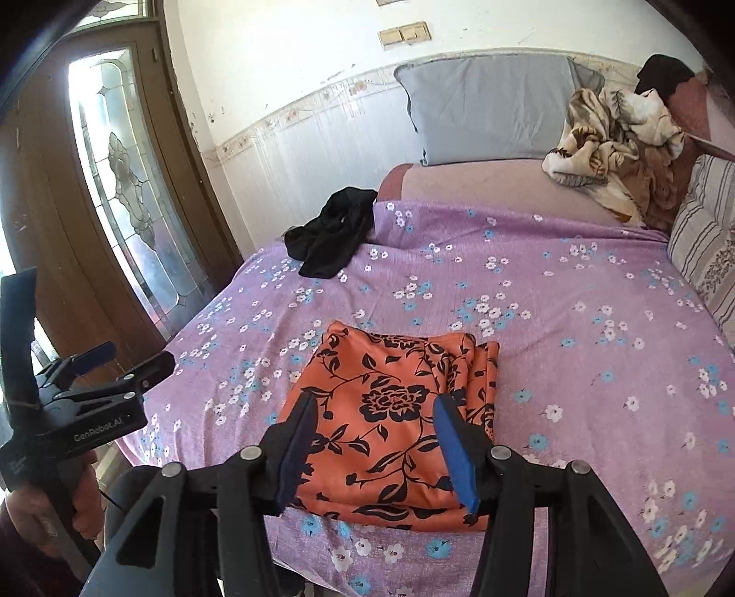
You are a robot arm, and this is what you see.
Seen from the camera, the black garment at (x=331, y=238) lies at a depth of 756 mm.
The surface at (x=421, y=87) lies at roughly 621 mm from the camera.
The additional distance from the camera to the surface at (x=240, y=252), beyond the surface at (x=546, y=323), is 930 mm.
Comparing how far the surface at (x=530, y=445) and the surface at (x=329, y=195) are from the camera, the nearer is the surface at (x=530, y=445).
Taking depth into account, the black garment at (x=331, y=238) and the surface at (x=530, y=445) are 688 mm apart.
Between the surface at (x=590, y=174) and the surface at (x=321, y=527), the object deeper in the scene is the surface at (x=590, y=174).
Going straight from the surface at (x=546, y=323) to the surface at (x=321, y=527) covers 425 mm.
